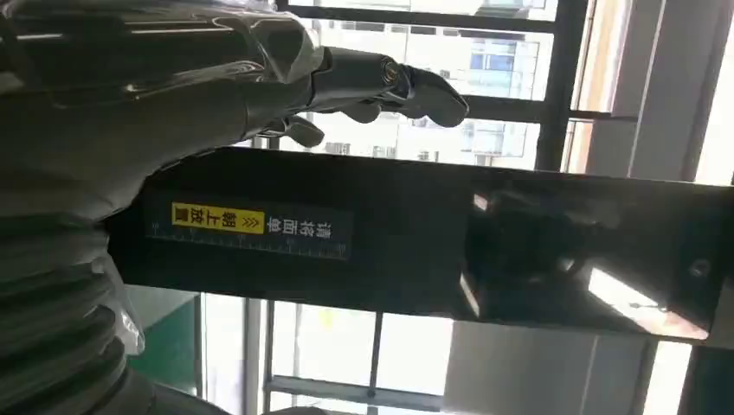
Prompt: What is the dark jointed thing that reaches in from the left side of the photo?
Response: It is a robotic hand with jointed fingers.

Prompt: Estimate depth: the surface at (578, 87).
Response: 1.69 metres.

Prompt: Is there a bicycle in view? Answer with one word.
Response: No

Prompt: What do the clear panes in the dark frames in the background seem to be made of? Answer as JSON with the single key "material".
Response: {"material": "glass"}

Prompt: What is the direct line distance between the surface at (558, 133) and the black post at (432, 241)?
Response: 1.65 metres.

